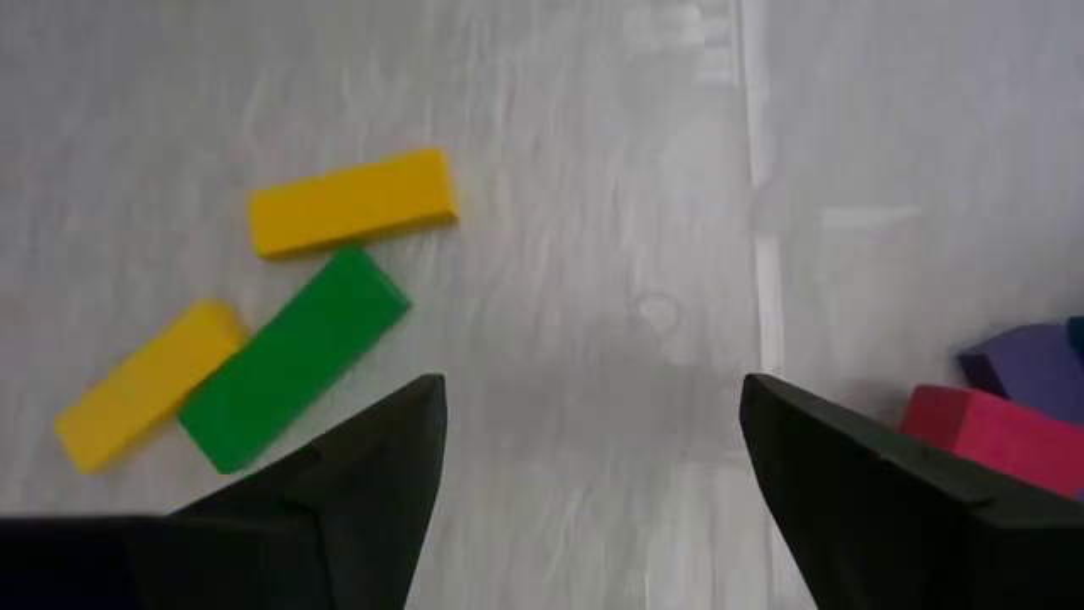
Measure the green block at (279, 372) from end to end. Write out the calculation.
Real span ≈ 9.3 cm
Edges: (201, 450), (382, 271)
Span in the image = √((382 - 201)² + (450 - 271)²) = 255 px
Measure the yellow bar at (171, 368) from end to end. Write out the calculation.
Real span ≈ 8.1 cm
Edges: (68, 453), (236, 316)
Span in the image = √((236 - 68)² + (453 - 316)²) = 217 px
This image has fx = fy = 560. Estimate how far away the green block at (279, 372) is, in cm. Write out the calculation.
Depth = focal length × real span / span in the image = 560 × 9.3 / 255 = 20.4 cm
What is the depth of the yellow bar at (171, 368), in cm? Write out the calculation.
Depth = focal length × real span / span in the image = 560 × 8.1 / 217 = 20.9 cm
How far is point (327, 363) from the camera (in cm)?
19.7
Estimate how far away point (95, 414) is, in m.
0.206
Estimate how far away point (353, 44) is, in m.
0.224
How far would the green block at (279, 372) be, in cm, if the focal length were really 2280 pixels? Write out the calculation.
Depth = focal length × real span / span in the image = 2280 × 9.3 / 255 = 83.2 cm
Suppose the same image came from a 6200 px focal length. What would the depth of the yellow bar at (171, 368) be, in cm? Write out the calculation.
Depth = focal length × real span / span in the image = 6200 × 8.1 / 217 = 231.4 cm
